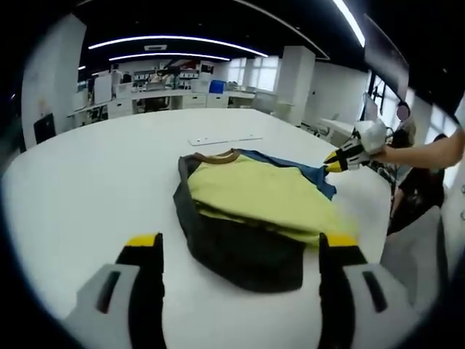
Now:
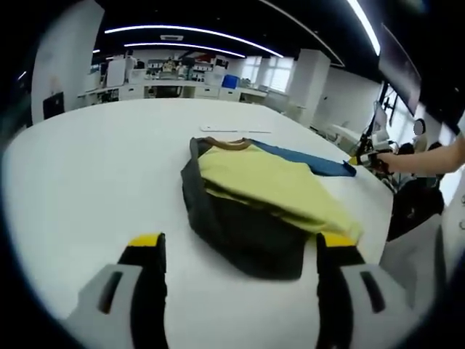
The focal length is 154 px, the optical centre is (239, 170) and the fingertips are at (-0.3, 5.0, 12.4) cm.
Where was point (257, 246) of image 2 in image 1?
[255, 263]
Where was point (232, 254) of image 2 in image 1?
[232, 272]
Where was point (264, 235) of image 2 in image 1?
[261, 252]
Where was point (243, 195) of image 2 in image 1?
[237, 214]
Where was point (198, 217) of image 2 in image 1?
[195, 241]
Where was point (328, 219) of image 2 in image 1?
[323, 227]
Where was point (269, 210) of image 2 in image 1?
[264, 226]
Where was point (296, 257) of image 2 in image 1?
[296, 268]
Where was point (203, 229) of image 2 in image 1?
[201, 254]
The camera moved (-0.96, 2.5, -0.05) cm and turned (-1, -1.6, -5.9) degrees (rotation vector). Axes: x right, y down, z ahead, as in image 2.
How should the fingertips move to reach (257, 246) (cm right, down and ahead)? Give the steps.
Same point in image 1: (255, 263)
Lens distortion: too large to triangulate
Depth ≈ 17.0 cm
Right of the camera ≈ 2.1 cm
Down from the camera ≈ 9.1 cm
From the fingertips = (right, down, depth) - fingertips = (2.1, 9.1, 17.0) - (-0.3, 5.0, 12.4) = (2.4, 4.1, 4.6) cm
Would closing now pinch that exact spot? no
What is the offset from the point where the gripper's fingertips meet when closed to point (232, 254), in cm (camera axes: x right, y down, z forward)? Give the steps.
Same point in image 1: (232, 272)
Lens distortion: too large to triangulate
Depth ≈ 16.2 cm
Right of the camera ≈ -0.8 cm
Down from the camera ≈ 9.8 cm
From the fingertips = (right, down, depth) - fingertips = (-0.8, 9.8, 16.2) - (-0.3, 5.0, 12.4) = (-0.5, 4.8, 3.8) cm
Would closing now pinch that exact spot? no
